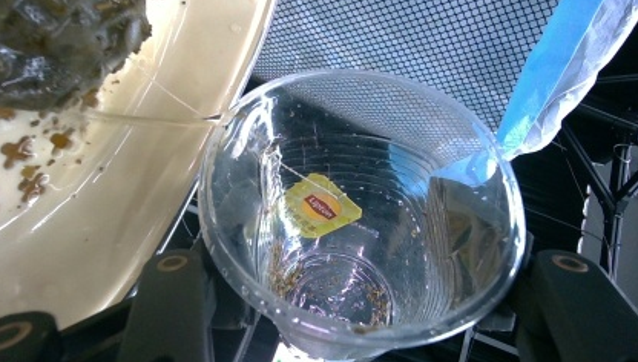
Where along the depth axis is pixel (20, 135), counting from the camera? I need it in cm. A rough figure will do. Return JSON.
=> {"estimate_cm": 7}
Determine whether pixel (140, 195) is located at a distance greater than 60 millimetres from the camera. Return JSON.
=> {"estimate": true}
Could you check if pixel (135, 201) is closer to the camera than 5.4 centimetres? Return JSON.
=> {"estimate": false}
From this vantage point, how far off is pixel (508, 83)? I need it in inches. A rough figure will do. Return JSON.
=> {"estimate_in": 7}
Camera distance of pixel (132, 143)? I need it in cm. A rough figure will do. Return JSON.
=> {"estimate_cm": 10}
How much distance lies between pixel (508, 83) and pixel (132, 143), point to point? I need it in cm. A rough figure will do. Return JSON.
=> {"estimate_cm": 19}
